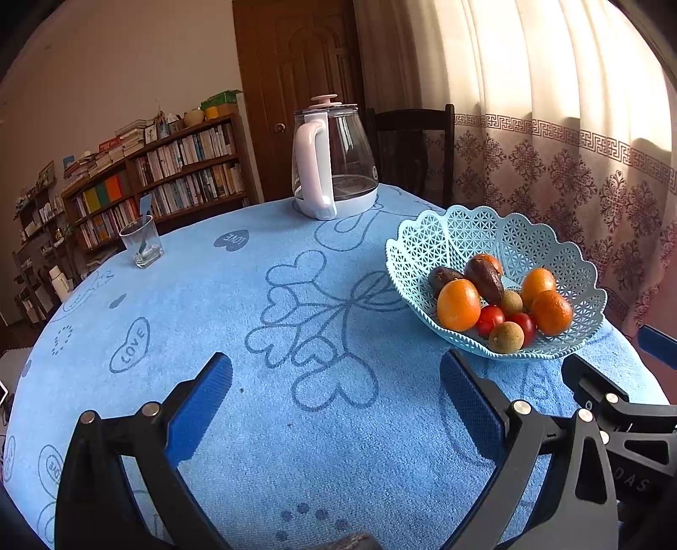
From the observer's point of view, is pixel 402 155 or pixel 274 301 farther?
pixel 402 155

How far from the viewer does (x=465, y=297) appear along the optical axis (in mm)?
179

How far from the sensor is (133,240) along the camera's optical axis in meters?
0.34

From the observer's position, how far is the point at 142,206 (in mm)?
319

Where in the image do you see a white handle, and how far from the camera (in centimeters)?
(308, 163), 32.1 centimeters

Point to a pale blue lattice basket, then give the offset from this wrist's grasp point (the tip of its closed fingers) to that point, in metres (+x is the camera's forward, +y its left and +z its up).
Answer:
(465, 228), offset (0.147, -0.153, 0.094)

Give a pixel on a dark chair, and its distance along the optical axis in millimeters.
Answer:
[416, 143], 999 millimeters

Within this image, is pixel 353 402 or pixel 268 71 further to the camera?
pixel 268 71

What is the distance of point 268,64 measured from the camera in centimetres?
126.0

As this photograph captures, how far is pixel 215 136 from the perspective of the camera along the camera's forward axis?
1.33 meters

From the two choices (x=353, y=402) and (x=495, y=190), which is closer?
(x=353, y=402)

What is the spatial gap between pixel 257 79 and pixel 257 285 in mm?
1742

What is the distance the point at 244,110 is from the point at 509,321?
186.8cm

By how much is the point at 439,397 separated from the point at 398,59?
1640 mm

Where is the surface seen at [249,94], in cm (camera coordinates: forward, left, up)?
(135.6, 58.4, 123.9)

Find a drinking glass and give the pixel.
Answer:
[141, 243]

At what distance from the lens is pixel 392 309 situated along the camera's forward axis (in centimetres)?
23.6

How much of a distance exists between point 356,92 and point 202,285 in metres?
1.77

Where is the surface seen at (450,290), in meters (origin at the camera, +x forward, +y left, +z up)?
(0.187, -0.088, -0.009)

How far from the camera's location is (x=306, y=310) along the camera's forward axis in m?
0.25

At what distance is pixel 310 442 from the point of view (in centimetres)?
14.4
